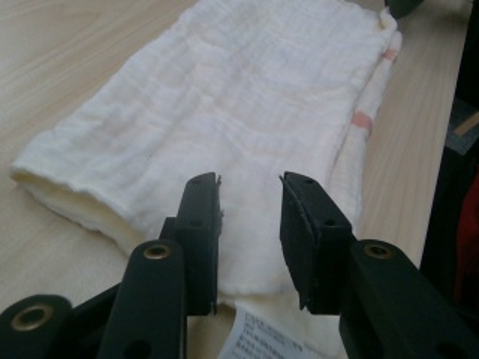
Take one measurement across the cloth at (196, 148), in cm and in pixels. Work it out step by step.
Real span: about 14.9 cm
Edges: (61, 121), (359, 181)
Apparent span = sqrt((359 - 61)^2 + (181 - 121)^2) = 304 px
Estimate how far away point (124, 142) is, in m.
0.145
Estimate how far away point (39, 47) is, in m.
0.189
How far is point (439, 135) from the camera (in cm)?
22.3
